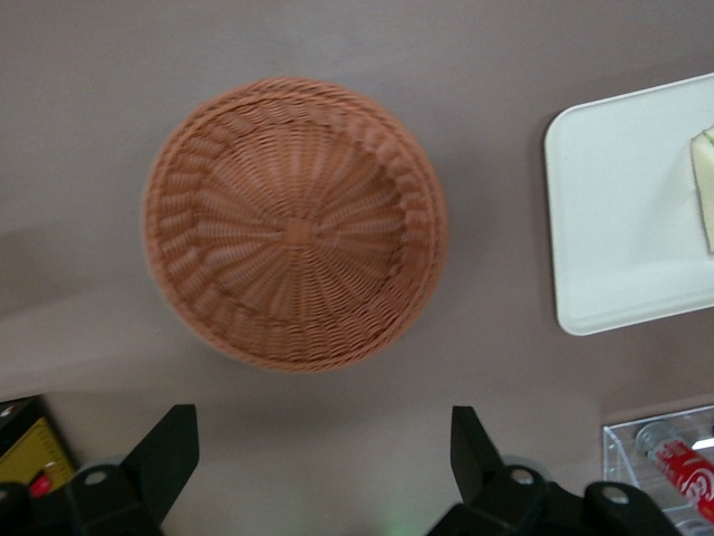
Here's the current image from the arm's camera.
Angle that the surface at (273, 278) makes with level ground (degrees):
2°
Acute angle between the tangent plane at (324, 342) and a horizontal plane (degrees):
57°
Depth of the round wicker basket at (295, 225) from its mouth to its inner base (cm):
4.8 centimetres
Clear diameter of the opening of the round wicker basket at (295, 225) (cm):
27.4 centimetres
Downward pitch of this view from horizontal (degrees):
71°
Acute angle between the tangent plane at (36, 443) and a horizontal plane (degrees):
87°
